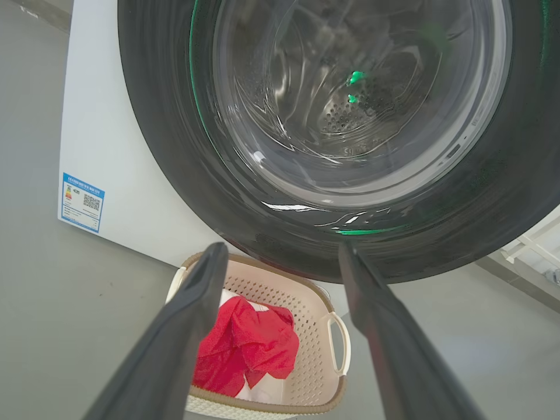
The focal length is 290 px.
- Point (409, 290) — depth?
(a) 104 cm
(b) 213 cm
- a
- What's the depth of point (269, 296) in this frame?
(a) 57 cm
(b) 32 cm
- a
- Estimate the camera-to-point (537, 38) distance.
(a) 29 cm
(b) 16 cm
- a
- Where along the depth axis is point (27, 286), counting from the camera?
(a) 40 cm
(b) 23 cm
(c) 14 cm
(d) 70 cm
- a
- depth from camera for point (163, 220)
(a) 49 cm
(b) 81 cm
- a
